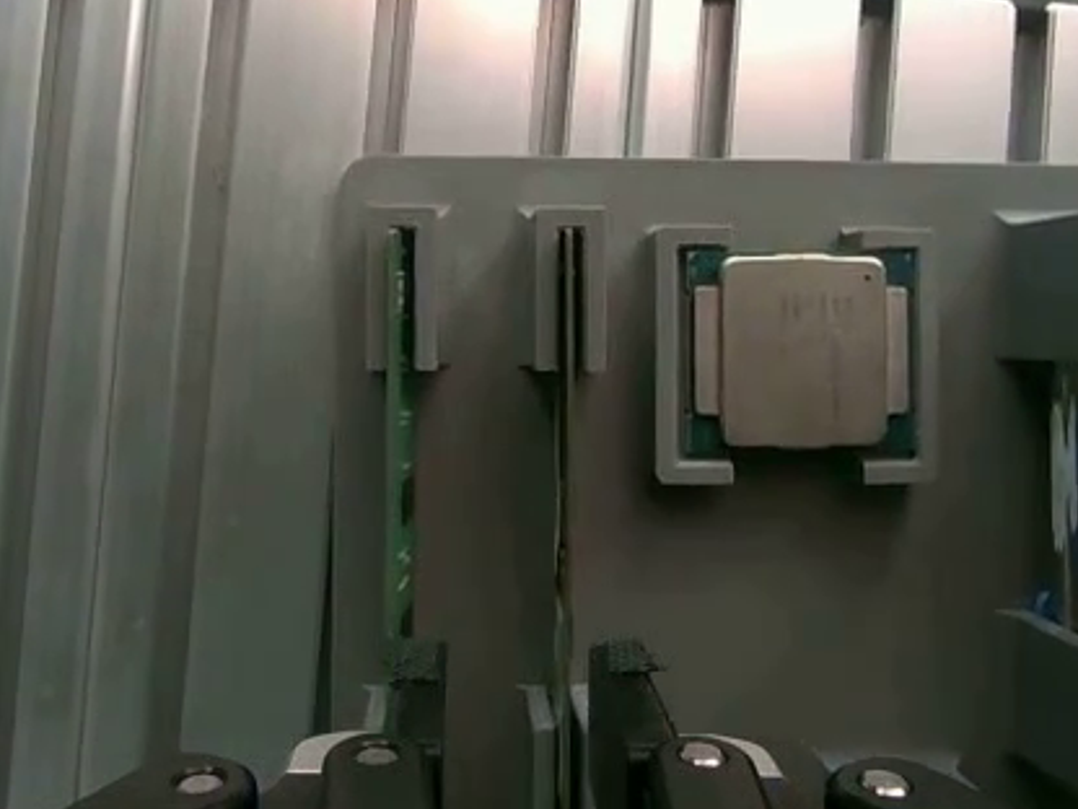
How far into the scene is the square silver processor chip, counting from the camera? -> 9.0 inches from the camera.
How wide do my fingers need to spread to hold the square silver processor chip? -> roughly 1.5 inches
